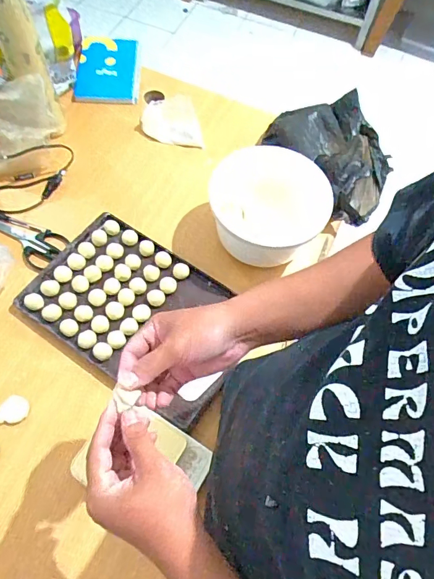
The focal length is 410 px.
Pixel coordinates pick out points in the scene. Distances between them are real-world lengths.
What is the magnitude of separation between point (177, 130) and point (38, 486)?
71.0cm

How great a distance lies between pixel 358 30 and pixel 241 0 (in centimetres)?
70.6

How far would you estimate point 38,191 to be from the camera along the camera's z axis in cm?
82.1

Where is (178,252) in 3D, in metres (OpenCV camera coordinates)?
(-0.073, -0.069, 0.763)

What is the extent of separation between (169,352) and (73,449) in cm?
33.5

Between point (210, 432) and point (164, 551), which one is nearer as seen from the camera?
point (164, 551)

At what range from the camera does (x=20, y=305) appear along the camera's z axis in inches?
27.78

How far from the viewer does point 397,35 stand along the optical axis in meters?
2.215

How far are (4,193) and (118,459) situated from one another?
65.1 centimetres

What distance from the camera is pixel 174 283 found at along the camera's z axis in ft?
2.423

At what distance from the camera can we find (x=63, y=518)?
57.8cm

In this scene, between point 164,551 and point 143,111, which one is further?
point 143,111

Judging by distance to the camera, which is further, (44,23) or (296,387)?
(44,23)

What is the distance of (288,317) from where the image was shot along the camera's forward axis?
0.402 metres

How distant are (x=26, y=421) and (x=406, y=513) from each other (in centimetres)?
59.2

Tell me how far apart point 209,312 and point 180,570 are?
21.5 cm

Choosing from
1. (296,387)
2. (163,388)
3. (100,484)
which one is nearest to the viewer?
(296,387)

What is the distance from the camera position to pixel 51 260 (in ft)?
2.469

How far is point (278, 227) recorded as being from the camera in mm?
747

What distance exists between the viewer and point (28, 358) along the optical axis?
0.673 m

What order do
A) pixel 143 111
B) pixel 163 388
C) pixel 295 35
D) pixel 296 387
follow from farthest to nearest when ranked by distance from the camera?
pixel 295 35, pixel 143 111, pixel 163 388, pixel 296 387

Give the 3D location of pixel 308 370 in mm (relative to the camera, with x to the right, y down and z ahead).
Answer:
(65, 58, 290)

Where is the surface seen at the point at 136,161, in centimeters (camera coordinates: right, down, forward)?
(-17.3, -27.6, 87.6)
